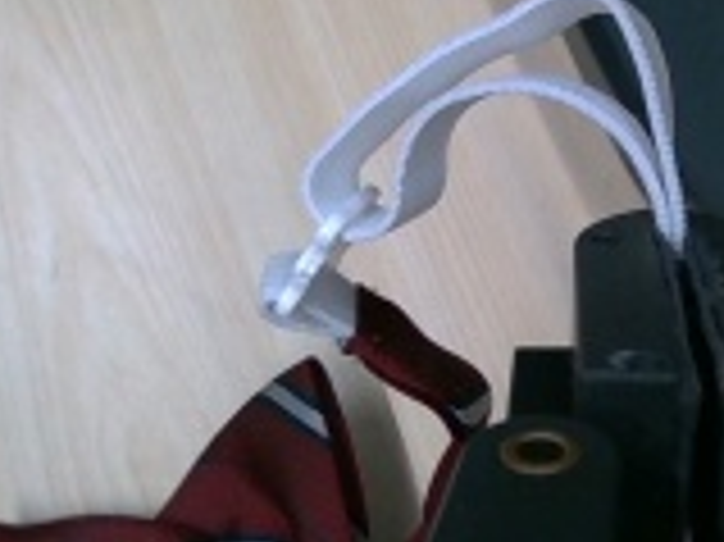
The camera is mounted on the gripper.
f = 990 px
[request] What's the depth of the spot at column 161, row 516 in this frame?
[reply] Estimated at 0.237 m.
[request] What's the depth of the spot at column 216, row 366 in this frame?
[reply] Estimated at 0.243 m.
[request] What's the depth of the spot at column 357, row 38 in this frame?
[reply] Estimated at 0.256 m.
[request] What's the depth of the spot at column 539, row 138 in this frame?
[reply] Estimated at 0.240 m.
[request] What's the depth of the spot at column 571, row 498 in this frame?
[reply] Estimated at 0.064 m.
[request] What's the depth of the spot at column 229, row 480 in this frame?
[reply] Estimated at 0.231 m.
